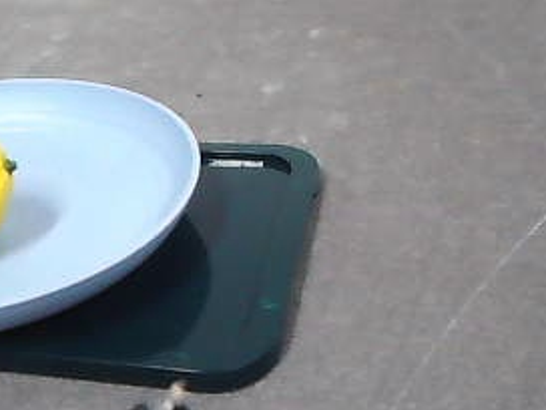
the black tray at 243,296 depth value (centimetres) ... 34.2
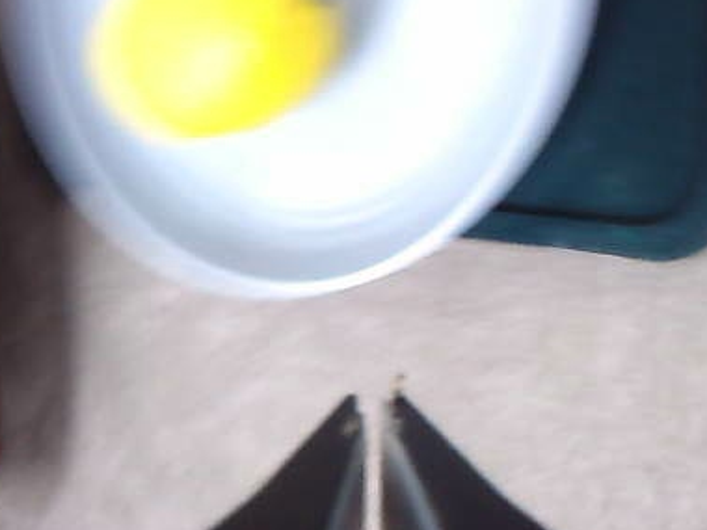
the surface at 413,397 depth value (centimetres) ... 27.5
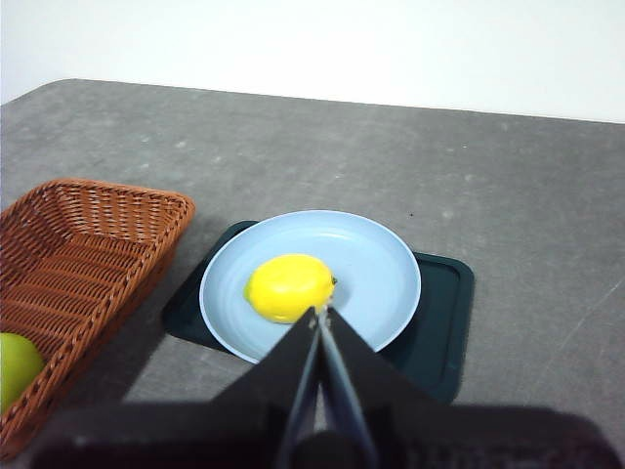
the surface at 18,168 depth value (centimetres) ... 65.0
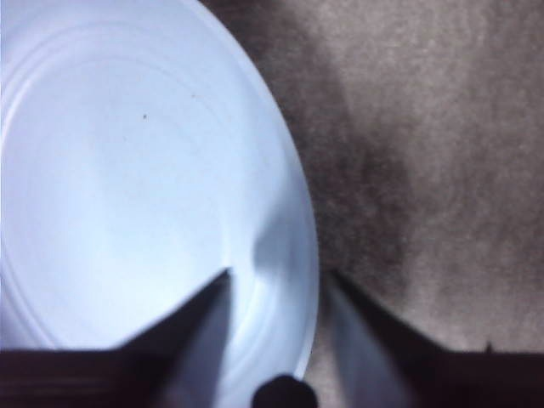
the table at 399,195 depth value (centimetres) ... 12.2
